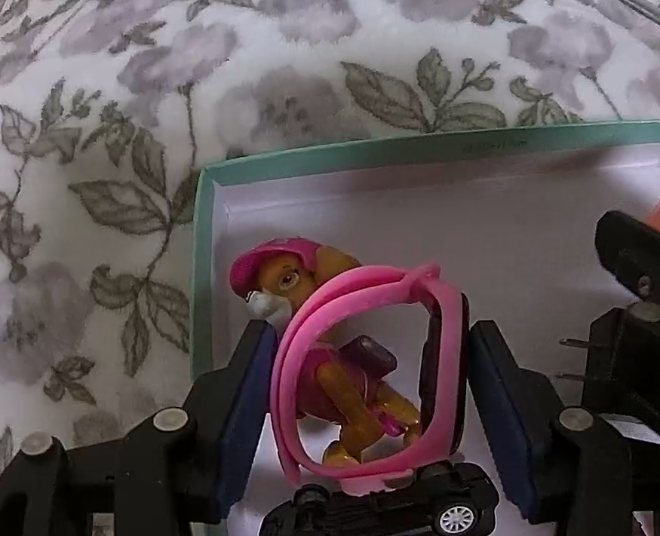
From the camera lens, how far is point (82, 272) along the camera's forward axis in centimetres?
19.1

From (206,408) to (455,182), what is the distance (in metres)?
0.139

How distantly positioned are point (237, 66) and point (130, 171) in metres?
0.076

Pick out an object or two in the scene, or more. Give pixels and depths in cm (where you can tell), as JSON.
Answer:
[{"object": "black toy car", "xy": [385, 525], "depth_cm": 12.0}, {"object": "pink watch band", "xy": [370, 375]}, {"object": "teal-rimmed white box", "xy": [446, 148], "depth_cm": 16.8}, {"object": "floral blanket", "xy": [295, 35], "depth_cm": 22.3}]

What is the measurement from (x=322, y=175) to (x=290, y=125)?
4.4cm

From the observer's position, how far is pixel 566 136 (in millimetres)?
164

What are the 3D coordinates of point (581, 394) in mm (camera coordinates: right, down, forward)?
(93, 50, 152)

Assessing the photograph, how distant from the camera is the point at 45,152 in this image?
21.5cm

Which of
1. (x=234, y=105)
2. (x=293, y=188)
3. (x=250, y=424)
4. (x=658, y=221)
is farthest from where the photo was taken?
(x=234, y=105)

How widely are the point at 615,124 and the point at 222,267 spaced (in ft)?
0.561

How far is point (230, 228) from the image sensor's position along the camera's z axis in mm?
186

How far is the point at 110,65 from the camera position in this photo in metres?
0.230

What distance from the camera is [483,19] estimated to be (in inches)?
8.58

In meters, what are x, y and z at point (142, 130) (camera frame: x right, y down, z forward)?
(-0.095, -0.066, 0.211)

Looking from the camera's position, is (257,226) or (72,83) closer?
(257,226)

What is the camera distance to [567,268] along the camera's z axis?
169mm

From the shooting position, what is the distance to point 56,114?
22.3 cm

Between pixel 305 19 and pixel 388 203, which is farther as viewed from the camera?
pixel 305 19
